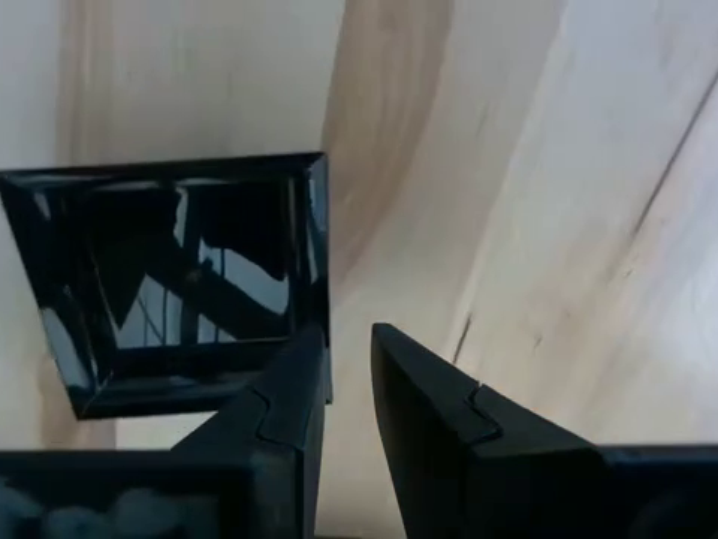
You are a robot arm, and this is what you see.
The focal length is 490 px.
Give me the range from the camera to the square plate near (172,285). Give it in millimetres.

106 mm.

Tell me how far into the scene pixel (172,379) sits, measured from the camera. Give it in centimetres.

11.5 cm.

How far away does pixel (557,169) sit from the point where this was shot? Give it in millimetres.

115 mm.

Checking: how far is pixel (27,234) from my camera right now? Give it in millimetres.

93 mm.

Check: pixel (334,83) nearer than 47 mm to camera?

No.

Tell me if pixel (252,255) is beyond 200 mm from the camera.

No.

